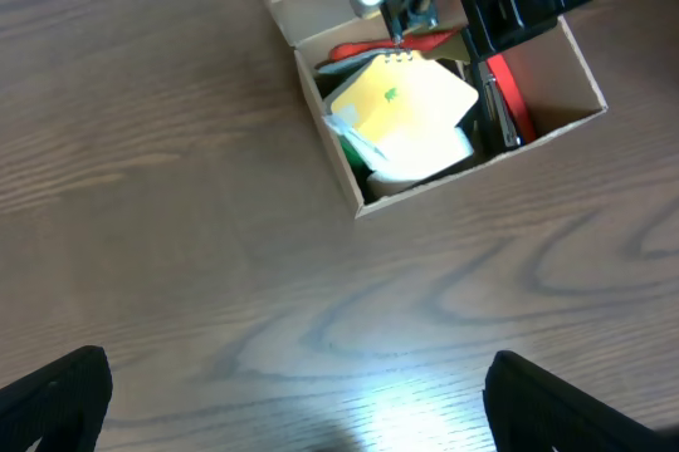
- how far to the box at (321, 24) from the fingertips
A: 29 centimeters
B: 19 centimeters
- A
